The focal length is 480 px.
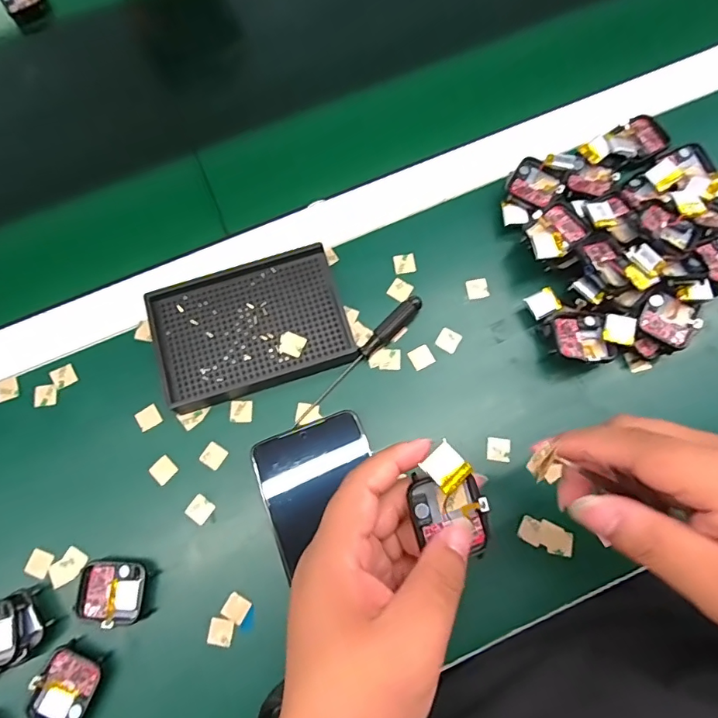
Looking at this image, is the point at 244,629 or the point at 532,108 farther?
the point at 532,108

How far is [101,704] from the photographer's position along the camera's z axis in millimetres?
297

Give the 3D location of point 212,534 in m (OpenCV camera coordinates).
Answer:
(-0.100, 0.119, 0.325)

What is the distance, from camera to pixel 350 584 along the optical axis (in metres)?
0.21

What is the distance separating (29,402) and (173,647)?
204 mm

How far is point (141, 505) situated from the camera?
332mm

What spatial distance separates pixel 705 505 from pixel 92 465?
362 millimetres

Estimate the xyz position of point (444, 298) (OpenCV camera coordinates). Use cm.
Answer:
(6.5, -4.6, 36.5)

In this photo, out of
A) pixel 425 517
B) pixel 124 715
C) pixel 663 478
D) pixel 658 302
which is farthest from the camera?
pixel 658 302

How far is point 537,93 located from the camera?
63.15 inches

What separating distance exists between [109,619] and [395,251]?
0.32 m

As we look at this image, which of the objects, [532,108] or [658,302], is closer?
[658,302]

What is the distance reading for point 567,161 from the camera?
14.60 inches

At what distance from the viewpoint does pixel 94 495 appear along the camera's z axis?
0.33m

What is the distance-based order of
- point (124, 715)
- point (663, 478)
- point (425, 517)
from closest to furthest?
point (663, 478) → point (425, 517) → point (124, 715)

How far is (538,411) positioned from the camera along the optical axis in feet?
1.13

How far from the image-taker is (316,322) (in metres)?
0.35

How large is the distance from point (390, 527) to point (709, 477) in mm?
144

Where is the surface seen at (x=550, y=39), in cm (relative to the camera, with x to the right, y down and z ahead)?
(60.9, -101.5, 151.9)

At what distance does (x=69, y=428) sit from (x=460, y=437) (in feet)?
0.93

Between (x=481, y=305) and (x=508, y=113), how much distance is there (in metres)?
1.59

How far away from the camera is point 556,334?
335 mm

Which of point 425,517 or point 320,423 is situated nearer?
point 425,517
